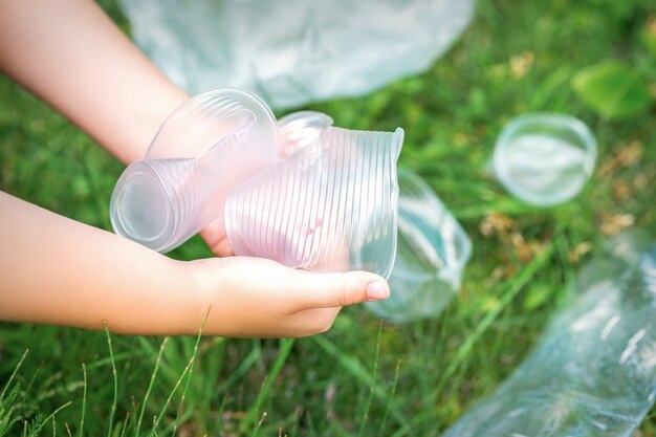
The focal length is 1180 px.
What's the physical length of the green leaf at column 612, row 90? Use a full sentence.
In real life, the green leaf at column 612, row 90 is about 0.057 m long.
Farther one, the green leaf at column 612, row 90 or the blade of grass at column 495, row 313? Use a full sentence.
Measured from the camera, the farther of the green leaf at column 612, row 90 and the blade of grass at column 495, row 313 is the green leaf.
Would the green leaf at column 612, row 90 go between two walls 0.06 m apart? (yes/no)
yes
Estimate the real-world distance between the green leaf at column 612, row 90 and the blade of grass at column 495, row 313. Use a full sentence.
In the real scene, the green leaf at column 612, row 90 and the blade of grass at column 495, row 313 are separated by 0.217 m, point to point.
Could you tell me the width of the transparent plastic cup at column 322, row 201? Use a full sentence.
In reality, the transparent plastic cup at column 322, row 201 is 0.073 m wide.
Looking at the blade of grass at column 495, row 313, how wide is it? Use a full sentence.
Width-wise, the blade of grass at column 495, row 313 comes in at 0.006 m.
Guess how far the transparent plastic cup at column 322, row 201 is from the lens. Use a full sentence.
The camera is separated from the transparent plastic cup at column 322, row 201 by 0.530 m.
